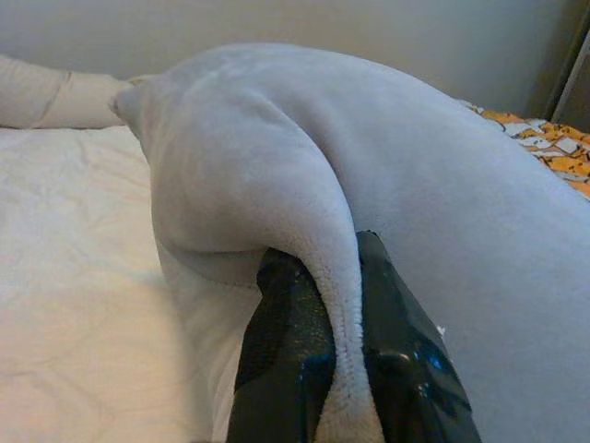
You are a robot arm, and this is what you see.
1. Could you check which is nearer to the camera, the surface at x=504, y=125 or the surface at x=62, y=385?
the surface at x=62, y=385
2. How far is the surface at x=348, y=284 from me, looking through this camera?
6.6 cm
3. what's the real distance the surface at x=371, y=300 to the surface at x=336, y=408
1.8 cm
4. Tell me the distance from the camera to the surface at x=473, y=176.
11.1 cm
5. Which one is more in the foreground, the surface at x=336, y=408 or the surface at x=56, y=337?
the surface at x=336, y=408
